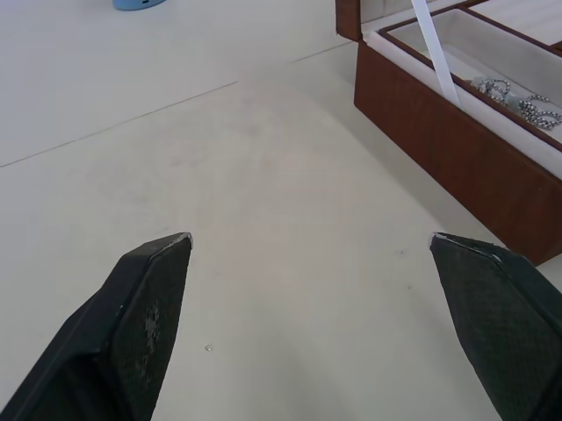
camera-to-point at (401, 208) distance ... 20.8 cm
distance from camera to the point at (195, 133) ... 27.1 cm
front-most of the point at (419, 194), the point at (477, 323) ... the point at (477, 323)
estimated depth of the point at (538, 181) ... 15.3 cm
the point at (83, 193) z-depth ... 24.0 cm
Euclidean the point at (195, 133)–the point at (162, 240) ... 19.8 cm
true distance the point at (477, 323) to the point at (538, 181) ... 11.0 cm
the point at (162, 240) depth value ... 9.0 cm
